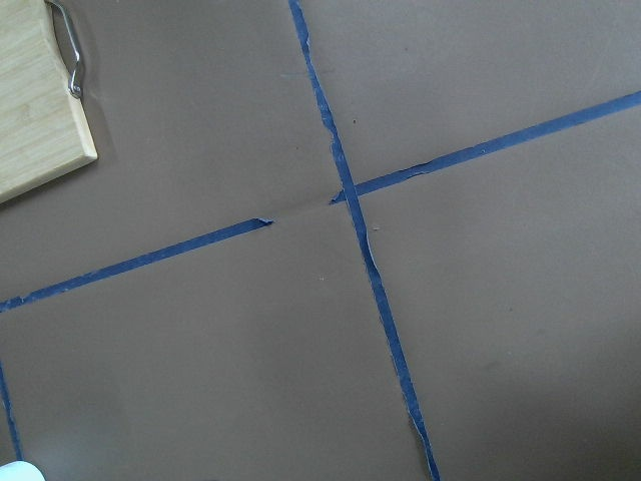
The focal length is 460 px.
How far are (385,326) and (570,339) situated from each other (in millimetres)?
145

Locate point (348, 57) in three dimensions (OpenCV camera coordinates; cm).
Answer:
(2.3, -15.7, 40.1)

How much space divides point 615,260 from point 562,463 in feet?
0.545

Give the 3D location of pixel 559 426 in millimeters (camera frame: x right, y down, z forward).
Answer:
(189, 149, 367)

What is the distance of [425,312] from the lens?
0.387 meters

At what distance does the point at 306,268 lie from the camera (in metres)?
0.407

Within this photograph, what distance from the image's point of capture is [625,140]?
1.176 ft

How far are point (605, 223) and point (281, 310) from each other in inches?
10.71

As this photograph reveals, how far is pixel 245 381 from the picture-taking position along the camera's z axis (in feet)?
1.368

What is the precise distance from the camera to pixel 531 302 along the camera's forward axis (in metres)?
0.371

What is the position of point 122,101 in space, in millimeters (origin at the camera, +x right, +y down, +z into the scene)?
(-190, -131, 442)

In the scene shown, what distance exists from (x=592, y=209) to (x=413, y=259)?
0.144 m

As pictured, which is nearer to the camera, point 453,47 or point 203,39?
point 453,47

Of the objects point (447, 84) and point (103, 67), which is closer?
point (447, 84)

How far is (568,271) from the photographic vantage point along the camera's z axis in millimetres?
366

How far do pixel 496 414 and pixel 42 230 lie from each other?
17.80 inches

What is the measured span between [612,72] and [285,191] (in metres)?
0.278

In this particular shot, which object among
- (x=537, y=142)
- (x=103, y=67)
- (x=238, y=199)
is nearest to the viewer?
(x=537, y=142)

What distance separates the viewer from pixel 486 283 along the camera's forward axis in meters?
0.378

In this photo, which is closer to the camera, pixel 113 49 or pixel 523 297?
pixel 523 297

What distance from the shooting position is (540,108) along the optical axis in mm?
371

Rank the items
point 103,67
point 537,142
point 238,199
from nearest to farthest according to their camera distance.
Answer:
point 537,142, point 238,199, point 103,67

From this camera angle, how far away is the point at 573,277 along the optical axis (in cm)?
36.5
